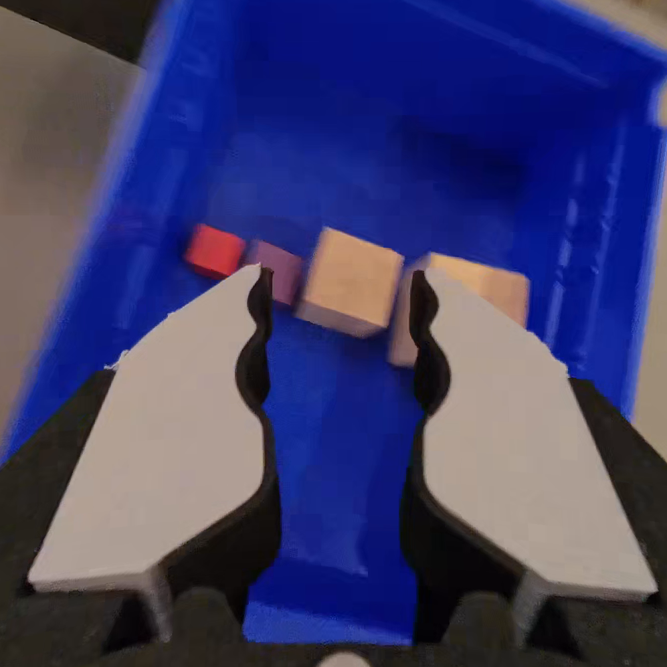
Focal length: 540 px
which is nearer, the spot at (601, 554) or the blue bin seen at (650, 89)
The spot at (601, 554)
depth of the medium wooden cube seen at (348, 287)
About 25.7 cm
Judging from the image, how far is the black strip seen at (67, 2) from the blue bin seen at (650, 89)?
About 30.0 cm
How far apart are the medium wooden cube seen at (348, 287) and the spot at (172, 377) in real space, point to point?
About 17.2 cm
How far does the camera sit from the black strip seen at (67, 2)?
About 28.4 cm
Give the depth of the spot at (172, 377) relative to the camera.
About 9.1 cm
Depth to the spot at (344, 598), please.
About 25.7 cm
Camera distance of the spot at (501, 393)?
About 8.9 cm
